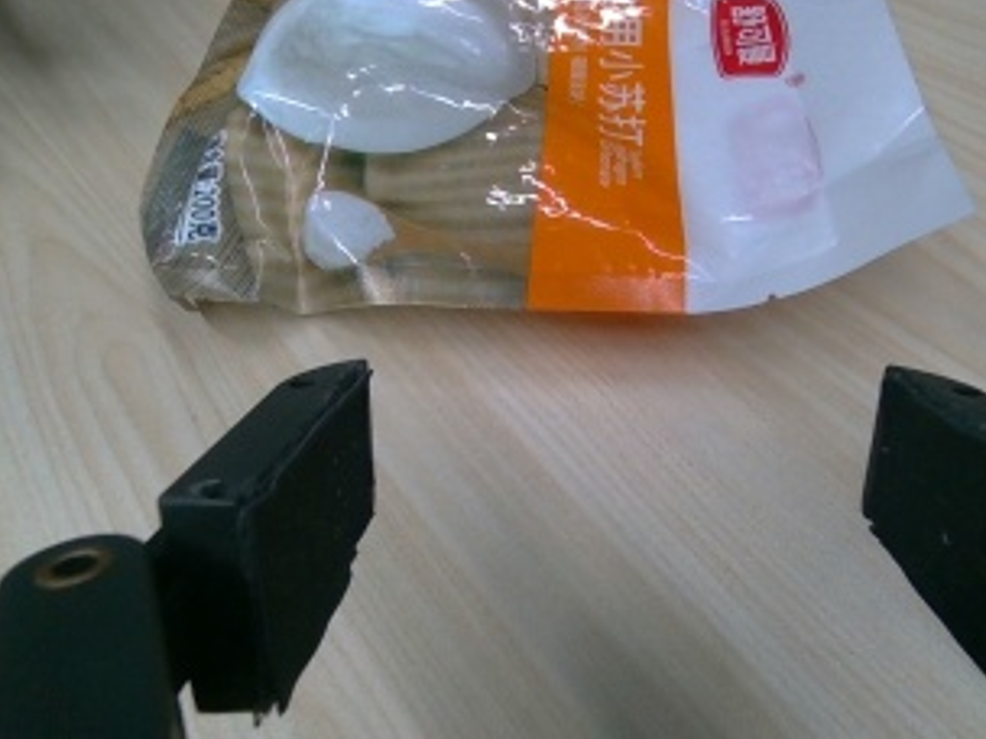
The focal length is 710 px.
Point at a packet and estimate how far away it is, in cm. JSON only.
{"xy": [572, 134], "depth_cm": 18.7}
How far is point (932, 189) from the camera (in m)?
0.146
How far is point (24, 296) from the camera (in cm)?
19.3
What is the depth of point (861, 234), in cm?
15.2
